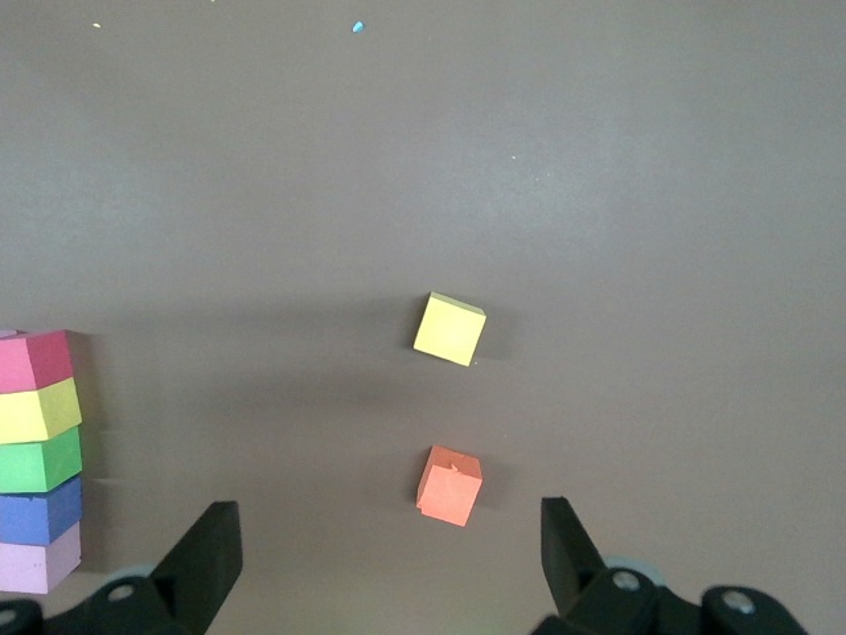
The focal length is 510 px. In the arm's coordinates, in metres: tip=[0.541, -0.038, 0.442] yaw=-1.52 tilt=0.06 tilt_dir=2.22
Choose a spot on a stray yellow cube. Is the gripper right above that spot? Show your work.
Stray yellow cube: at (451, 327)
Spot straight below the gripper: (430, 321)
Error right in the image ≈ 0.023 m
Error up in the image ≈ -0.006 m
Image right, in the arm's axes = (cos(yaw), sin(yaw)) = (cos(-1.52), sin(-1.52)) = (0.051, -0.999)
Image up, in the arm's axes = (-sin(yaw), cos(yaw)) = (0.999, 0.051)
Move = error right × image right + error up × image up = 0.023 × (0.051, -0.999) + (-0.006) × (0.999, 0.051) = (-0.005, -0.023) m
Goal = tip + move = (0.541, -0.038) + (-0.005, -0.023) = (0.536, -0.061) m
Distance to move = √((-0.005)² + (-0.023)²) = 0.024 m
Lined up (within 0.02 m)? 0.024 ≥ 0.02, so no
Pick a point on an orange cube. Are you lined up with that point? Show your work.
Orange cube: at (451, 482)
Spot straight below the gripper: (430, 321)
Error right in the image ≈ 0.021 m
Error up in the image ≈ -0.182 m
Image right, in the arm's axes = (cos(yaw), sin(yaw)) = (cos(-1.52), sin(-1.52)) = (0.051, -0.999)
Image up, in the arm's axes = (-sin(yaw), cos(yaw)) = (0.999, 0.051)
Move = error right × image right + error up × image up = 0.021 × (0.051, -0.999) + (-0.182) × (0.999, 0.051) = (-0.181, -0.030) m
Goal = tip + move = (0.541, -0.038) + (-0.181, -0.030) = (0.360, -0.068) m
Distance to move = √((-0.181)² + (-0.030)²) = 0.183 m
Lined up (within 0.02 m)? 0.183 ≥ 0.02, so no
